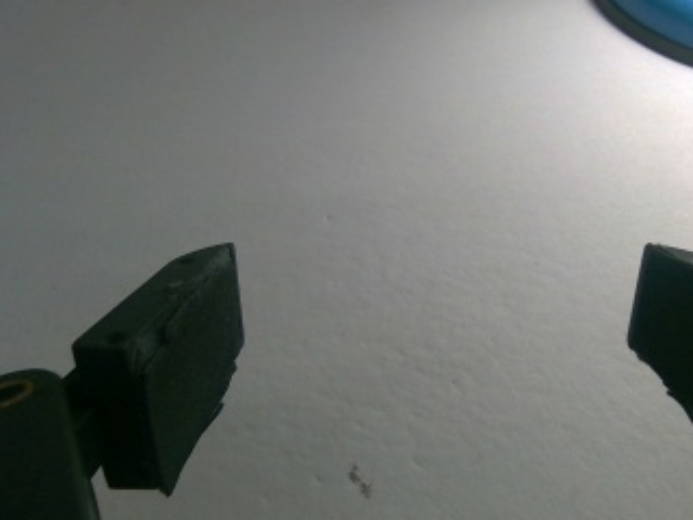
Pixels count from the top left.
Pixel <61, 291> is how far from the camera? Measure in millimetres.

It's about 153 millimetres away.

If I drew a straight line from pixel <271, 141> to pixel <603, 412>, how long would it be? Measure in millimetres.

They're about 151 millimetres apart.

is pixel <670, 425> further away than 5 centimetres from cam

Yes

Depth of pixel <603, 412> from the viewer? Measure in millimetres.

It's 128 millimetres away.

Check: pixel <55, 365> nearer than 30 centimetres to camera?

Yes

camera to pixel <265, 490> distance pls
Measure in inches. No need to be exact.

Somewhere near 5 inches.

